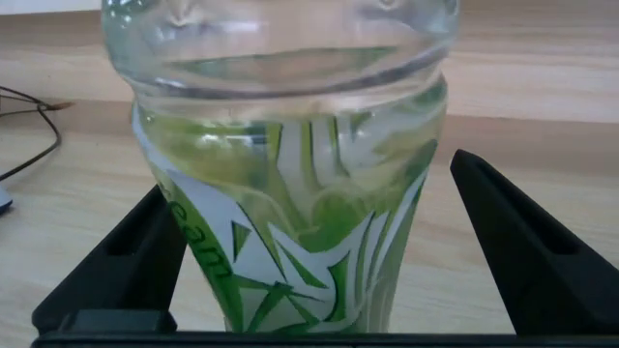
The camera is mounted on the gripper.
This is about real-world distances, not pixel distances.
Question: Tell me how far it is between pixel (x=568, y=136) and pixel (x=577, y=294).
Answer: 15.7 inches

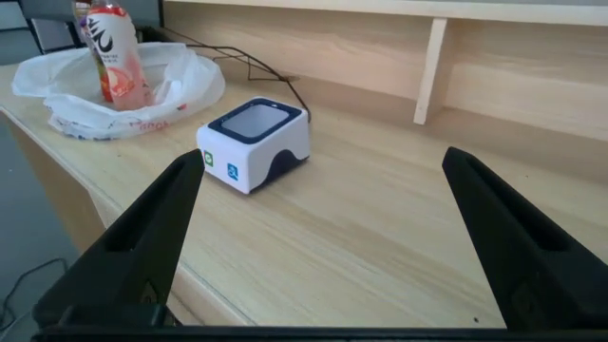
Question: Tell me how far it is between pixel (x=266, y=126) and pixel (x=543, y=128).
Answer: 17.0 inches

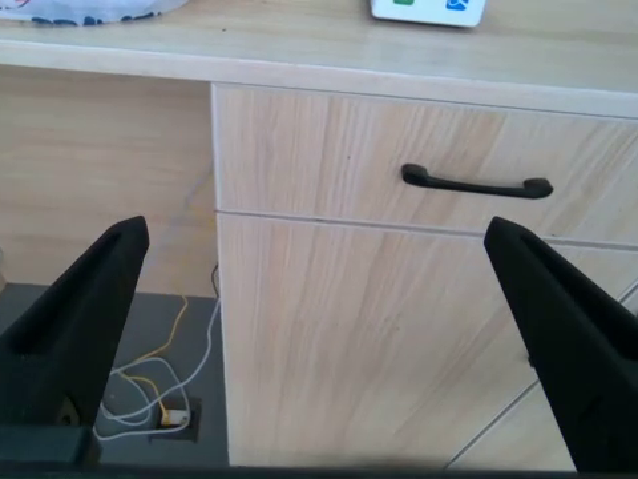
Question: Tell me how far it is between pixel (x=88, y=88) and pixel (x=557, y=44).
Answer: 31.9 inches

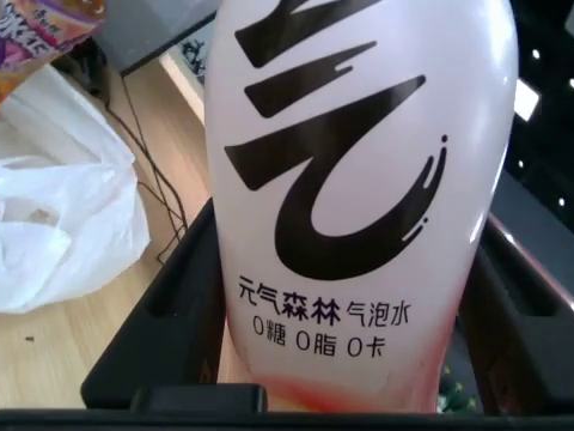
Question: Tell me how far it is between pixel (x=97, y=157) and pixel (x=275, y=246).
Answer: 17.2 inches

